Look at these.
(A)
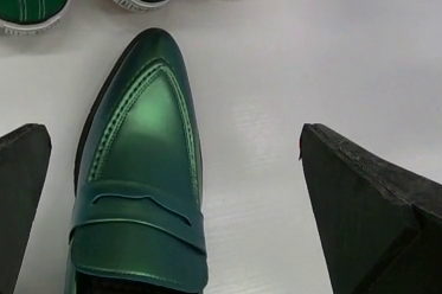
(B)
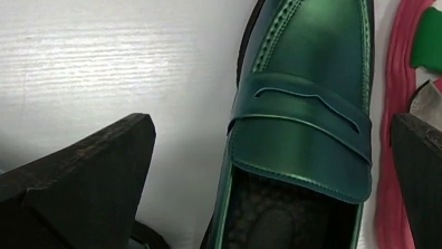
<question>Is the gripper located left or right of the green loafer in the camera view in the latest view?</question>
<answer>left</answer>
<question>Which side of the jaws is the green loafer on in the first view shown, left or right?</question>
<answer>left</answer>
